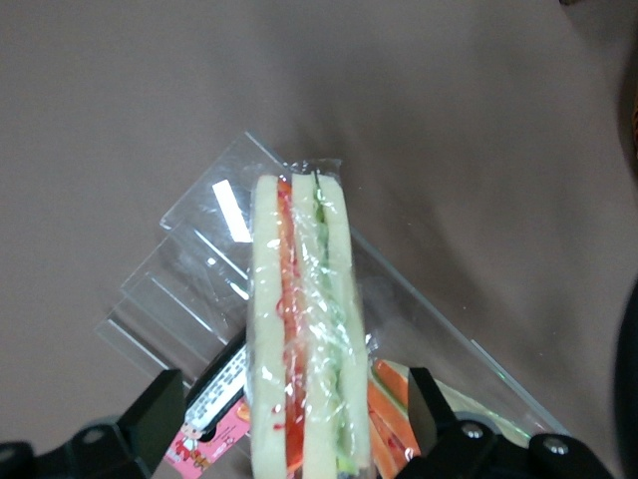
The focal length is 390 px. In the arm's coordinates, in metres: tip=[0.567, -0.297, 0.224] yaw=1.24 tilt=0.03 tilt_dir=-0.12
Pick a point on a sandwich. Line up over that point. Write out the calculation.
Sandwich: pixel (304, 340)
Going straight down, the gripper lands at: (300, 365)
Error right in the image ≈ 0.002 m
Error up in the image ≈ 0.007 m
Image right, in the arm's axes = (cos(yaw), sin(yaw)) = (cos(1.24), sin(1.24)) = (0.325, 0.946)
Image up, in the arm's axes = (-sin(yaw), cos(yaw)) = (-0.946, 0.325)
Move = error right * image right + error up * image up = 0.002 * (0.325, 0.946) + 0.007 * (-0.946, 0.325) = (-0.006, 0.004) m
Goal = tip + move = (0.567, -0.297) + (-0.006, 0.004) = (0.561, -0.293) m
Distance to move = sqrt((-0.006)^2 + 0.004^2) = 0.007 m
Already lined up (within 0.02 m)? 0.007 < 0.02, so yes
